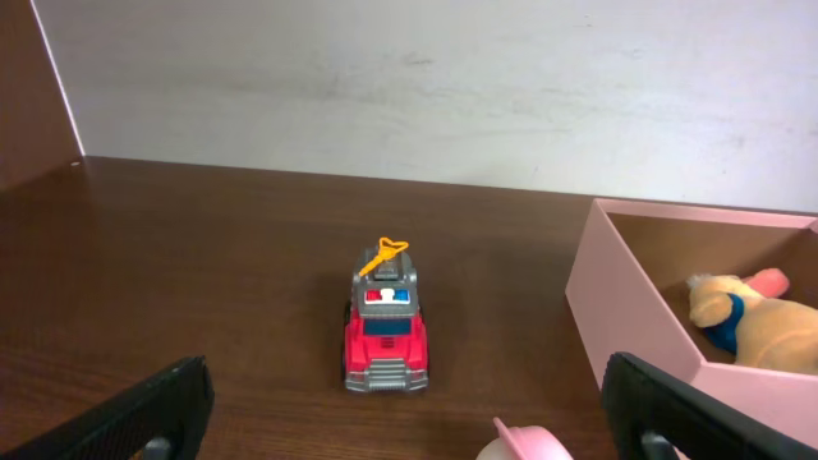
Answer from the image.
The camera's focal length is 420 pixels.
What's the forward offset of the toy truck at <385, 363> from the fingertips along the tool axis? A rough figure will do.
14 cm in the pointing direction.
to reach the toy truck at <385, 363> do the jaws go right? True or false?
false
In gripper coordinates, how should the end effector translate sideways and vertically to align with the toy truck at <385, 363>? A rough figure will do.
It's 2 cm to the left and 13 cm down in the gripper's frame.
